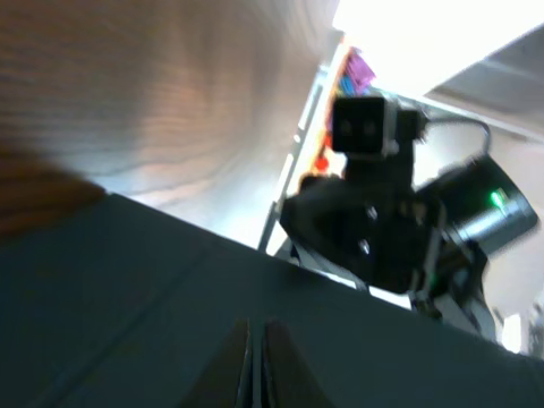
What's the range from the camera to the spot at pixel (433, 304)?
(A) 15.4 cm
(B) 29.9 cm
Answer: B
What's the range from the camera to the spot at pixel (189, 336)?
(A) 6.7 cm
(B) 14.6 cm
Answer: B
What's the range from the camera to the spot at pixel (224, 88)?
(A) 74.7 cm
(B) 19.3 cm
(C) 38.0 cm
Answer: C
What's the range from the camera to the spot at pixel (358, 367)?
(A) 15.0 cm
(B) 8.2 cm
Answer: A
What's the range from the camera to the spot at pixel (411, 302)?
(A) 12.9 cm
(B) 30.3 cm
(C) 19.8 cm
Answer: B
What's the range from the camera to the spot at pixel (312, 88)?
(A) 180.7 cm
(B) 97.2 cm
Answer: B
